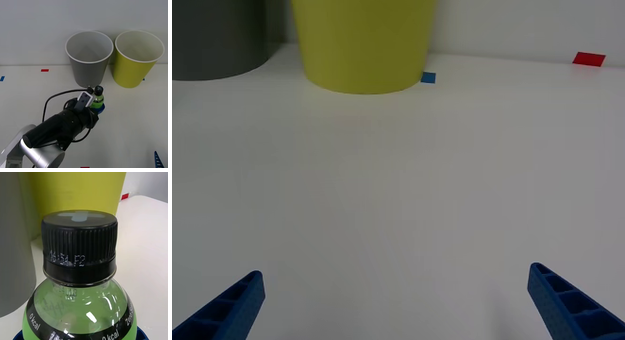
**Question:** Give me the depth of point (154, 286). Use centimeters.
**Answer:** 31.6

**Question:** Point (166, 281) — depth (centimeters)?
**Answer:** 32.6

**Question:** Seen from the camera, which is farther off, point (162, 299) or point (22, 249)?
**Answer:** point (162, 299)

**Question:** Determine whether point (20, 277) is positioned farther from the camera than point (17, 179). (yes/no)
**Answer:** yes

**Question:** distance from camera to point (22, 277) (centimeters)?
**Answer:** 25.3

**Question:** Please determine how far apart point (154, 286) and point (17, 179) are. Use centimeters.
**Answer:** 29.7

